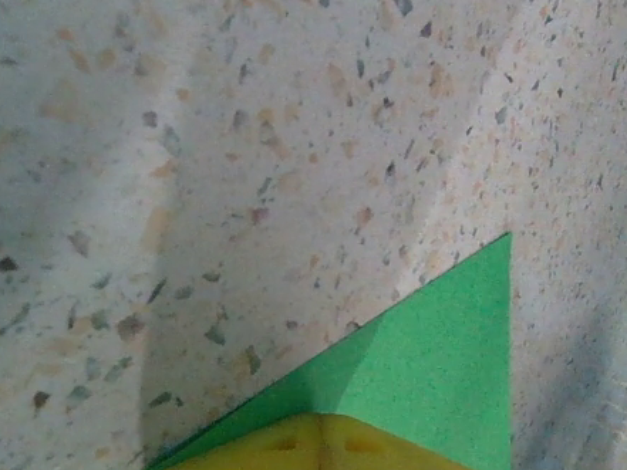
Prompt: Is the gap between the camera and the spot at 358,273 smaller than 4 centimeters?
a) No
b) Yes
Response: a) No

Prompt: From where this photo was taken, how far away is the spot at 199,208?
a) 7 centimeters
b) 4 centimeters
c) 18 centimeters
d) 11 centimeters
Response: a) 7 centimeters

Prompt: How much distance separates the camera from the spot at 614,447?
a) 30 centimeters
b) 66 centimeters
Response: a) 30 centimeters

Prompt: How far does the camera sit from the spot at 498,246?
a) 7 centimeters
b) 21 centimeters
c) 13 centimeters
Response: c) 13 centimeters

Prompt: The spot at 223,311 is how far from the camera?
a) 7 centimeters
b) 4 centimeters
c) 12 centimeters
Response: a) 7 centimeters

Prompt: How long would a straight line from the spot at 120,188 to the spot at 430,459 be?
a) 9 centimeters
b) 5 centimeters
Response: b) 5 centimeters

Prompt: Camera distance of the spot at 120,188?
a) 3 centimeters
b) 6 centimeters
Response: b) 6 centimeters

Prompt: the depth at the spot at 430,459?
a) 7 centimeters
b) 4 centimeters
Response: a) 7 centimeters

